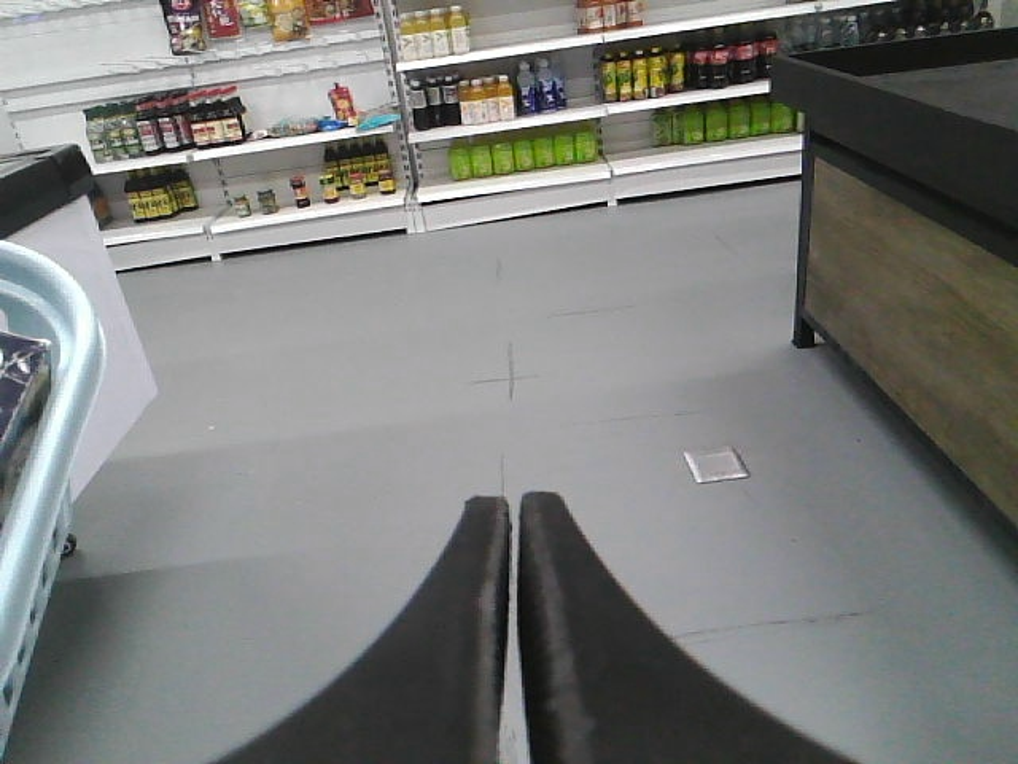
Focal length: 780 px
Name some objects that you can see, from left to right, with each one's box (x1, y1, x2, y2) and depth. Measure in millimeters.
1. light blue metal basket: [0, 242, 105, 756], 306 mm
2. white shelf unit: [0, 0, 410, 269], 3610 mm
3. small glass jar: [258, 189, 278, 215], 3608 mm
4. small glass jar: [289, 175, 312, 209], 3590 mm
5. small glass jar: [320, 173, 339, 204], 3601 mm
6. small glass jar: [350, 170, 367, 199], 3625 mm
7. white shelf unit: [394, 0, 894, 229], 3612 mm
8. yellow bottle: [429, 8, 452, 57], 3317 mm
9. yellow bottle: [449, 5, 471, 54], 3335 mm
10. green bottle: [449, 142, 472, 181], 3633 mm
11. green bottle: [469, 143, 493, 178], 3628 mm
12. green bottle: [492, 142, 515, 175], 3624 mm
13. green bottle: [512, 138, 534, 172], 3665 mm
14. green bottle: [533, 134, 555, 169], 3631 mm
15. green bottle: [554, 134, 576, 166], 3642 mm
16. silver square floor plate: [684, 447, 749, 484], 1712 mm
17. green bottle: [705, 102, 729, 142], 3662 mm
18. green bottle: [729, 99, 751, 138], 3629 mm
19. green bottle: [749, 97, 771, 137], 3615 mm

